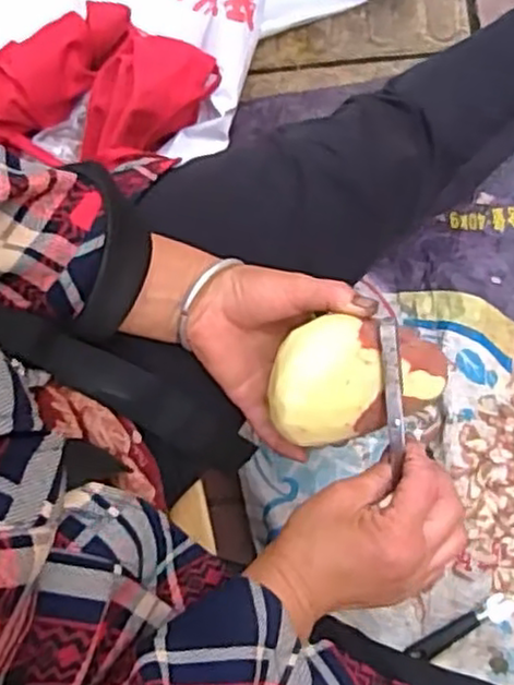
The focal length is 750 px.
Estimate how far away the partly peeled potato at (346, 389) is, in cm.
48.9
